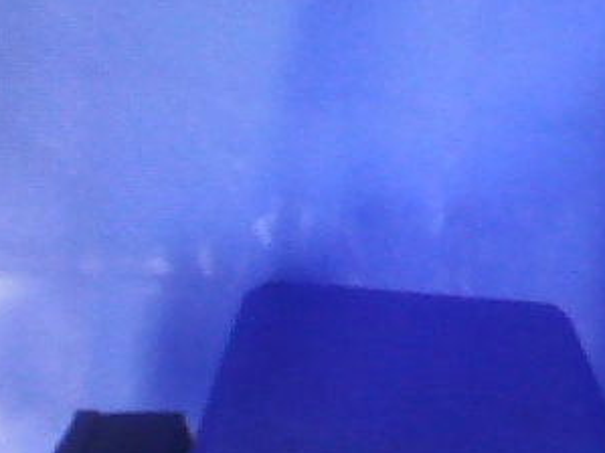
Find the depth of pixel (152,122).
179 mm
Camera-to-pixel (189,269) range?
180 mm
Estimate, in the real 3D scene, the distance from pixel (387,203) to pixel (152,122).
44 mm
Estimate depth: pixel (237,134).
180 mm
